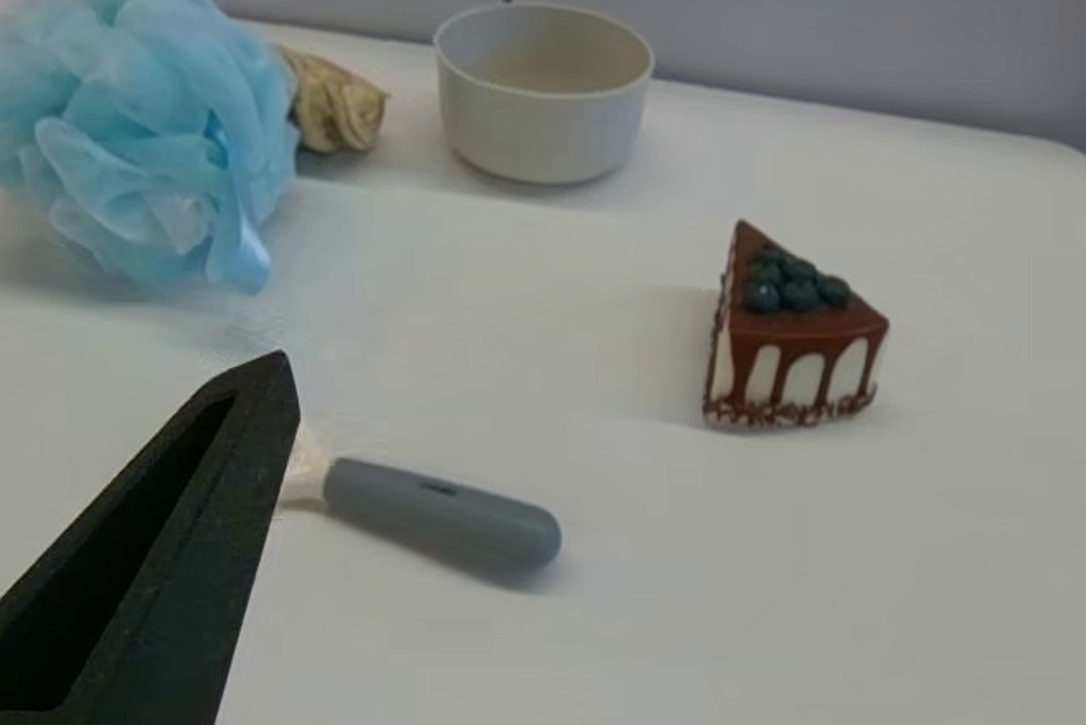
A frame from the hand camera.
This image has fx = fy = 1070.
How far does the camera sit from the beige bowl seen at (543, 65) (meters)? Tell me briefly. The distance from the camera to the beige bowl seen at (543, 65) is 0.618 meters.
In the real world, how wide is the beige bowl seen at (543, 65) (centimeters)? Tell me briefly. Side to side, the width of the beige bowl seen at (543, 65) is about 10.5 centimeters.
